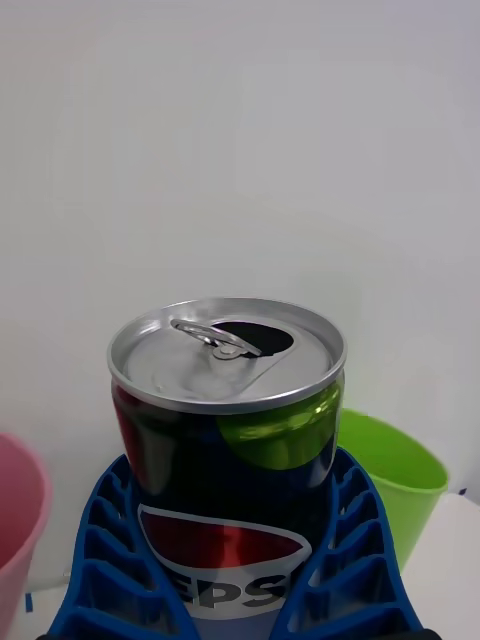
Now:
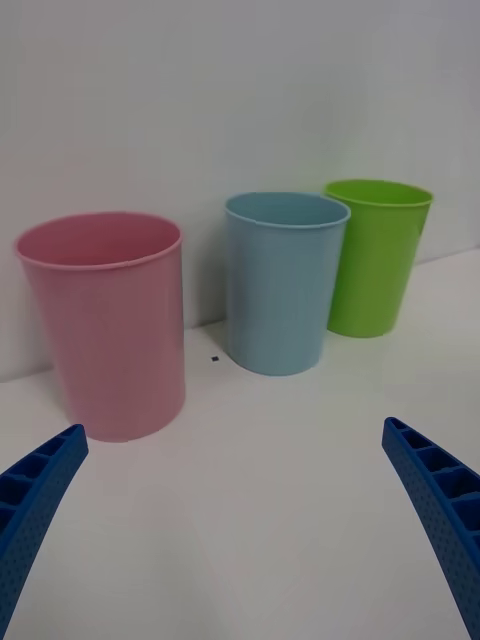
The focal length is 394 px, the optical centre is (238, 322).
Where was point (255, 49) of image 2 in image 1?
[253, 239]
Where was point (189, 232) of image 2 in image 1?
[97, 445]
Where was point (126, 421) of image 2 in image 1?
out of view
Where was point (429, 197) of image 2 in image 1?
[438, 469]
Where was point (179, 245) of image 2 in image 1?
[17, 561]
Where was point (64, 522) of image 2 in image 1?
out of view
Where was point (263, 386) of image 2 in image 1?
out of view
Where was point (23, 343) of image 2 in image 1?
out of view
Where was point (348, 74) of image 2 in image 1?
[355, 291]
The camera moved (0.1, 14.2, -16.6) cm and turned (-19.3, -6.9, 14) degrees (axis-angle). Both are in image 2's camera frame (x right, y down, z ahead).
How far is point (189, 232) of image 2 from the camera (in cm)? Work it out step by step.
Same point in image 1: (97, 445)
Lens distortion: small
Without the rotation = (97, 445) rotated by (19.3, 6.9, -14) degrees = (170, 330)
Parallax in y = 330 − 232 = 98 px
Pixels from centre = 330 − 322 = 8 px
Depth = (focal length × move down − pixels from centre × move ahead) / parallax = (394 × 14.2 − 8 × (-16.6)) / 98 = (5594.8 − (-132.8)) / 98 = 5727.6 / 98 = 58.4 cm
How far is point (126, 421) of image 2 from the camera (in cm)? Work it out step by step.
Same point in image 1: out of view, so can't triangulate
Estimated depth ≈ 43.9 cm
